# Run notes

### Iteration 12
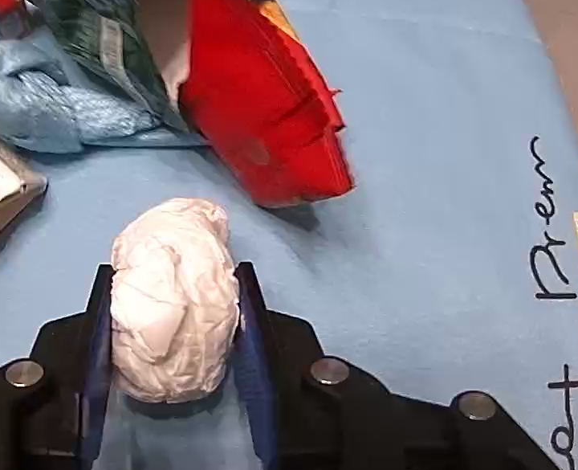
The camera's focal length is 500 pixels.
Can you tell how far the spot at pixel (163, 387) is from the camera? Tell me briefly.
Estimated at 103 mm.
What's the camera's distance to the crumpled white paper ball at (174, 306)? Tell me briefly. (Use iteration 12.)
100 mm from the camera.

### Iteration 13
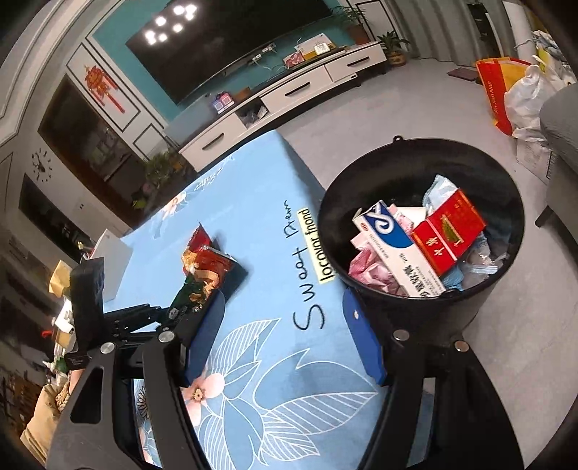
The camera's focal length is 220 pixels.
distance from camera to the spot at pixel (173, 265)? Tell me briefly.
373 mm or so.
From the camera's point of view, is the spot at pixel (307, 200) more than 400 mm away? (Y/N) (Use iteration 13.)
N
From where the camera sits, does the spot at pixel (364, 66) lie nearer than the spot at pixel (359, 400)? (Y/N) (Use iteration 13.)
N
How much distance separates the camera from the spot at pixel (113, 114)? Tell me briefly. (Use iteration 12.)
Roughly 160 mm.
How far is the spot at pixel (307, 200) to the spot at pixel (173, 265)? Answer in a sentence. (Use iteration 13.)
That's roughly 273 mm.
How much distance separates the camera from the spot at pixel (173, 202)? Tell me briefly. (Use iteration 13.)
594 mm, roughly.
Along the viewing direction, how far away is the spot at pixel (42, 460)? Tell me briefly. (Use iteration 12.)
63 mm.
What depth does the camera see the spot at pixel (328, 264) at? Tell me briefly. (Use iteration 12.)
Around 151 mm.
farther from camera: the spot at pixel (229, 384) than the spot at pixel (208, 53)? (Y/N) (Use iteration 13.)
N
